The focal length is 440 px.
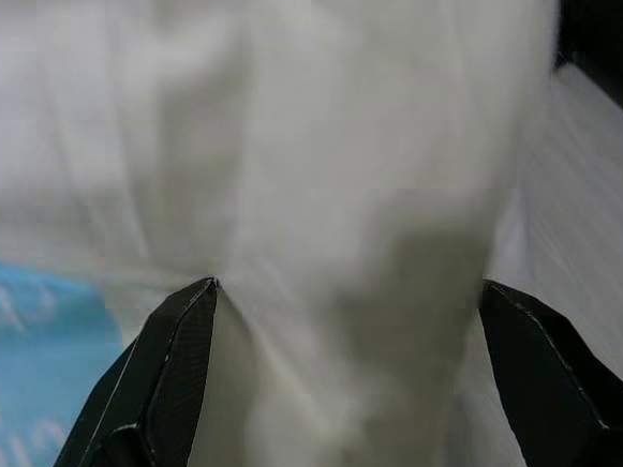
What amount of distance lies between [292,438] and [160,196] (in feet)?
0.228

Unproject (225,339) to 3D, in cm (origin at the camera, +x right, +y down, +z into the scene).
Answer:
(-2.1, 2.6, 10.6)

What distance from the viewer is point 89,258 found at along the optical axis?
0.099 m

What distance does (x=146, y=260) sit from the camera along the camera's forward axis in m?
0.100

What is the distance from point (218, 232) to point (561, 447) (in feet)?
0.252

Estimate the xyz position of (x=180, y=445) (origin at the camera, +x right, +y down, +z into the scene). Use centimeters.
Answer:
(-2.5, 4.1, 8.4)

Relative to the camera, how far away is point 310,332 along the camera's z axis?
4.24 inches

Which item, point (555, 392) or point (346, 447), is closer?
point (555, 392)

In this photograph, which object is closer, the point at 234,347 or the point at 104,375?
the point at 104,375

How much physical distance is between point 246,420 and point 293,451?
0.015 meters

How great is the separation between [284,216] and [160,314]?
0.033 meters

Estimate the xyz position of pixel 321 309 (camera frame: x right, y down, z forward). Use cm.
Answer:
(0.2, 1.8, 10.4)

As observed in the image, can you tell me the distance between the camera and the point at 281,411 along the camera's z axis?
0.112 meters

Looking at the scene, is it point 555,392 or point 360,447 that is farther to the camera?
point 360,447

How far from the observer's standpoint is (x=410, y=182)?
0.303 feet

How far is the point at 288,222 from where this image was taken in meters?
0.097

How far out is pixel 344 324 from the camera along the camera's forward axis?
4.17 inches

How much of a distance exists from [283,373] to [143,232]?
5.0cm

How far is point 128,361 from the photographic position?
0.077 m

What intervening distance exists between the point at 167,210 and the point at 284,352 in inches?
1.81

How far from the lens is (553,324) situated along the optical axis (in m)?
0.085
